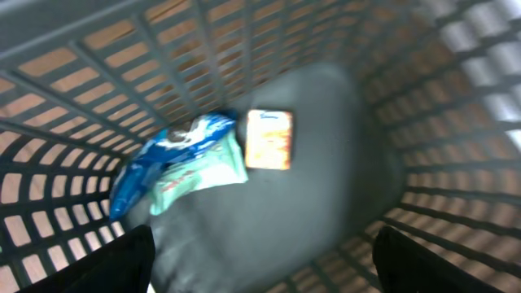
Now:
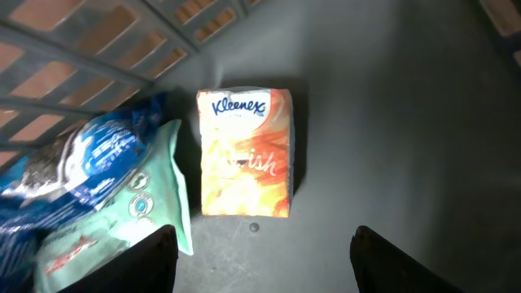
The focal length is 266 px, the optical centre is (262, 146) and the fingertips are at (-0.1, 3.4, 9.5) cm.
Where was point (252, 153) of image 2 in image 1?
[274, 138]
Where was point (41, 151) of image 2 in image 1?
[177, 126]
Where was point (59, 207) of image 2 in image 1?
[182, 153]
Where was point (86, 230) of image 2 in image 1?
[190, 168]
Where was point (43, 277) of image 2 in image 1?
[159, 193]
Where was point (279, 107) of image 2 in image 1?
[288, 119]
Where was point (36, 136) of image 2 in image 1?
[177, 119]
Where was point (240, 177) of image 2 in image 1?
[270, 147]
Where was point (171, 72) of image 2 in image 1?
[234, 100]
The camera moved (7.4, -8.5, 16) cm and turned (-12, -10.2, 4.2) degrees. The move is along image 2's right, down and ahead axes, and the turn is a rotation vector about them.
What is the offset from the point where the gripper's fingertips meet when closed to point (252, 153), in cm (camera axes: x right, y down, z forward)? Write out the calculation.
Same point in image 1: (274, 138)
Lens distortion: small
Corrected for the turn = (274, 138) rotated by (12, 10.2, -4.2) degrees = (321, 77)
Parallax in y = 77 - 153 = -76 px
Pixels from centre = 77 - 146 = -69 px
Depth = (focal length · move down - pixels from centre · move ahead) / parallax = (266 · (-8.5) - (-69) · 16) / (-76) = (-2261 - (-1104)) / (-76) = -1157 / (-76) = 15.2 cm
Right of the camera = (x - centre x) · depth / focal length = (252 - 262) · 15.2 / 266 = -0.6 cm
Down from the camera = (y - centre y) · depth / focal length = (153 - 146) · 15.2 / 266 = 0.4 cm
From the fingertips = (right, down, depth) - fingertips = (-0.6, 0.4, 15.2) - (-0.1, 3.4, 9.5) = (-0.5, -3.0, 5.7) cm
Would the fingertips close on that exact spot? no
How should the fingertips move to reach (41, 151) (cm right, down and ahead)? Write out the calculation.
Same point in image 1: (177, 126)
Lens distortion: small
Corrected for the turn = (177, 126) rotated by (12, 10.2, -4.2) degrees = (222, 75)
Parallax in x = 222 - 41 = 181 px
Pixels from centre = 222 - 262 = -40 px
Depth = (focal length · move right - pixels from centre · move ahead) / parallax = (266 · 7.4 - (-40) · 16) / 181 = (1968.4 - (-640)) / 181 = 2608.4 / 181 = 14.4 cm
Right of the camera ≈ -12.2 cm
Down from the camera ≈ 0.3 cm
From the fingertips = (right, down, depth) - fingertips = (-12.2, 0.3, 14.4) - (-0.1, 3.4, 9.5) = (-12.1, -3.1, 4.9) cm
Would the fingertips close on that exact spot? no
